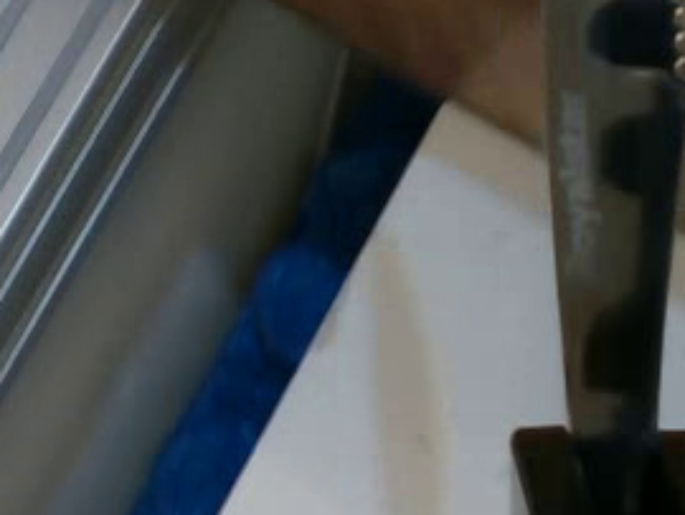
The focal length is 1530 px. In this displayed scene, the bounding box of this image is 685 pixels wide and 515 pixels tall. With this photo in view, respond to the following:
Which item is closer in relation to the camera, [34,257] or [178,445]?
[34,257]

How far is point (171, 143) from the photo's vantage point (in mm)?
617

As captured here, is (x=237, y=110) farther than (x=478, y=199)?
Yes

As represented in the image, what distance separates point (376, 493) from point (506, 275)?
7.8 cm

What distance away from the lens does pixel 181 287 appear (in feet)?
2.280

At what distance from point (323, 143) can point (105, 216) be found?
191 millimetres

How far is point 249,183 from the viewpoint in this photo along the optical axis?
2.316ft

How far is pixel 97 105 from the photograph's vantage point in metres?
0.546

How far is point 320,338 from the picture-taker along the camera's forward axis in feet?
1.585

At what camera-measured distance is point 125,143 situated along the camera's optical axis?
0.571 m

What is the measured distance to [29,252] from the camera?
0.547 m

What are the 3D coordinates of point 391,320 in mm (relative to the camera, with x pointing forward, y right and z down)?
(478, 15, 20)

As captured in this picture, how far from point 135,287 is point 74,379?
47 millimetres

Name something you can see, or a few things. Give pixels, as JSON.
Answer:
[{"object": "knife", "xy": [615, 74]}]

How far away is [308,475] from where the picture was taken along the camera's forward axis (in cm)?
47.0

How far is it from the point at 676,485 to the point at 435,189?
1.088 feet

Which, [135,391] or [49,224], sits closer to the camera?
[49,224]

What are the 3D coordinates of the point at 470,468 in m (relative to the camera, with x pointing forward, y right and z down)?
(0.456, 0.038, 0.063)
